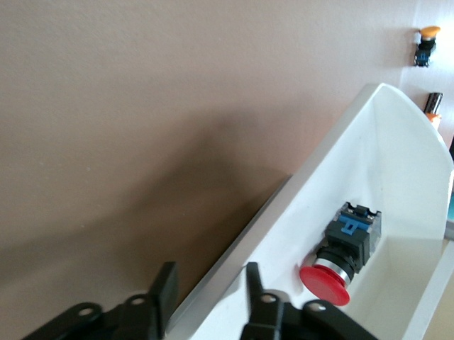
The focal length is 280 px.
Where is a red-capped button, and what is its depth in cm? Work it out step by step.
Pixel: (320, 280)
Opposite edges: (303, 267), (348, 301)
Apparent size = sqrt((348 - 303)^2 + (301 - 267)^2) = 56 px
Physical size: about 4.1 cm
Depth = focal length * physical size / apparent size = 280 * 4.1 / 56 = 20.5 cm
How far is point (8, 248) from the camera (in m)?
0.211
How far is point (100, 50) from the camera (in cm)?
21.3
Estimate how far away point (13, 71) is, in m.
0.183
